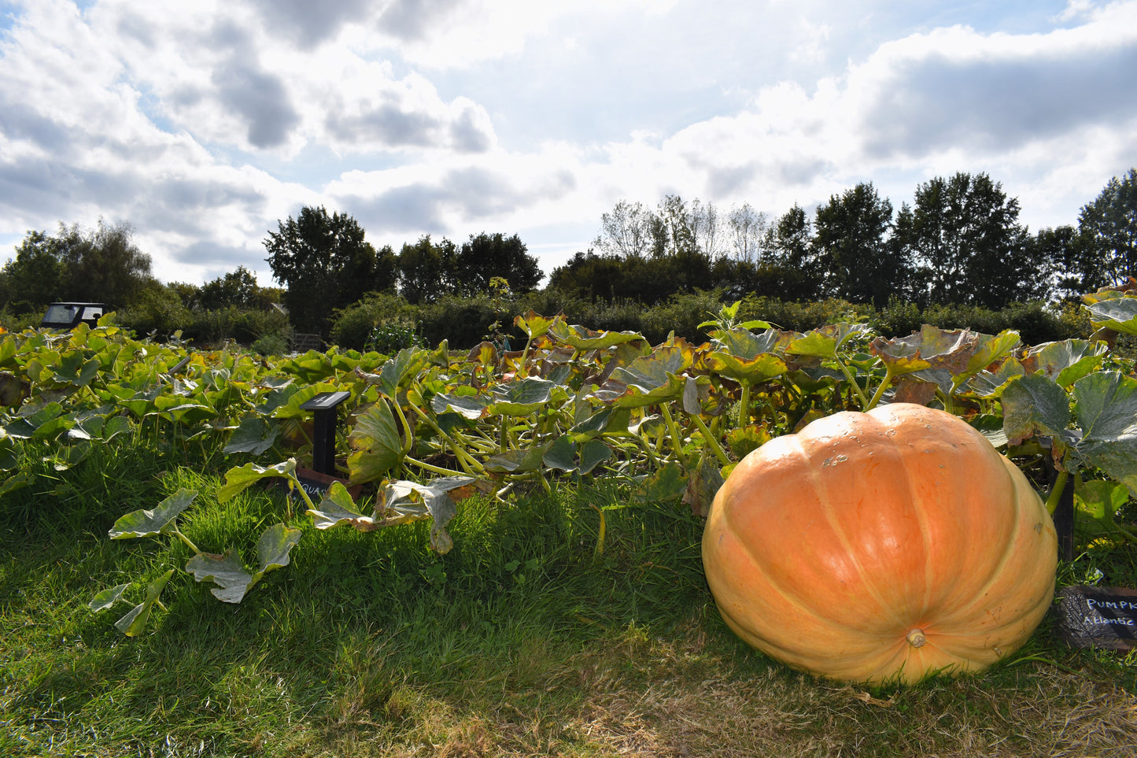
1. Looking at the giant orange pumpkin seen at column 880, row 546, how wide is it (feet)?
2.9 feet
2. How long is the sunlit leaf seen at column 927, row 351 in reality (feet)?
1.0 feet
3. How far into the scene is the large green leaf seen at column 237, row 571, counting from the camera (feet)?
7.1 feet
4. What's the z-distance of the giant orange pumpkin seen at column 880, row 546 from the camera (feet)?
6.2 feet
